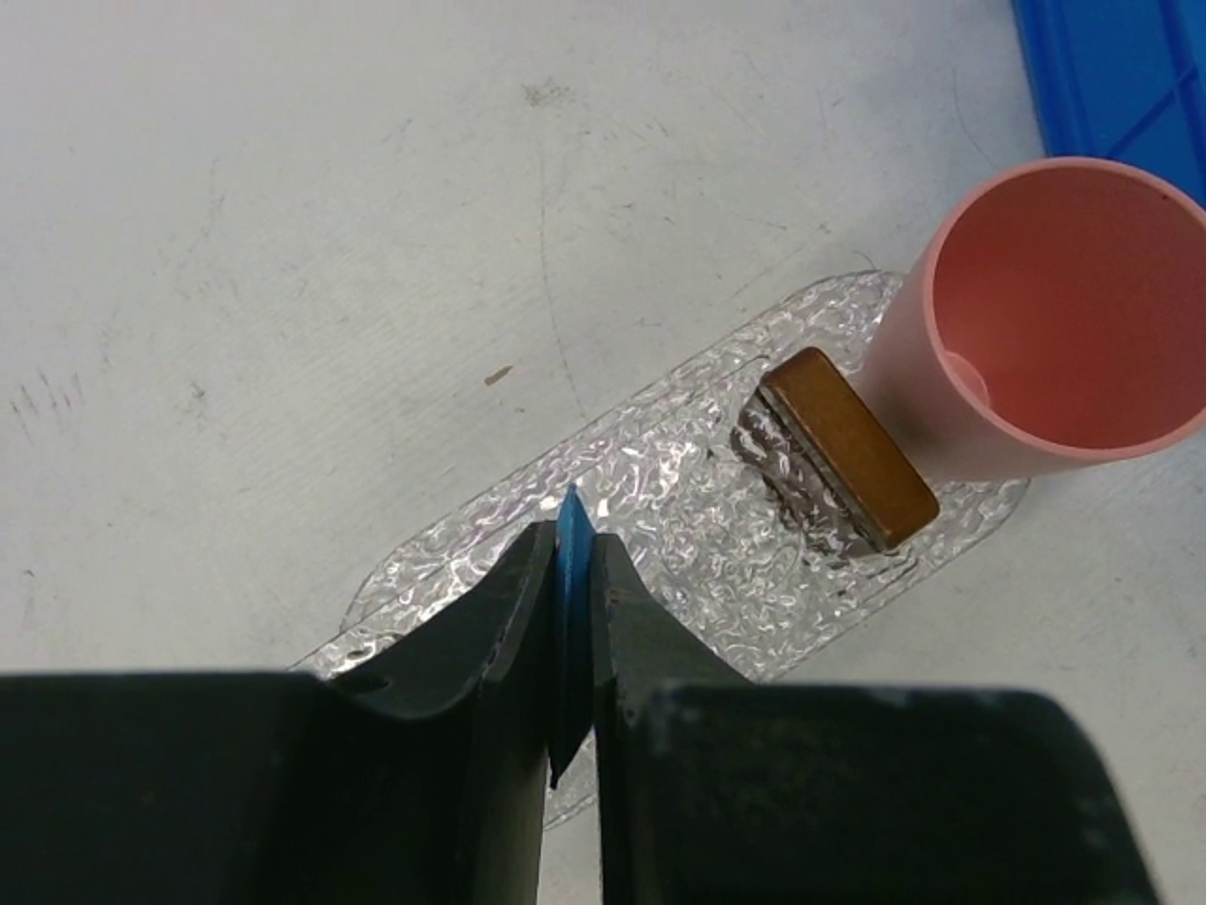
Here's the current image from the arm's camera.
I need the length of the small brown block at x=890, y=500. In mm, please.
It measures roughly 58 millimetres.
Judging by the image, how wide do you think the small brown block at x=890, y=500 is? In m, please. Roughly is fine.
It measures about 0.02 metres.
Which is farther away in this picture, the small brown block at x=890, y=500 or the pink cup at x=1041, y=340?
It would be the pink cup.
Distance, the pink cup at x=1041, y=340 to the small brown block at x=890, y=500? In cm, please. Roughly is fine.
approx 10 centimetres
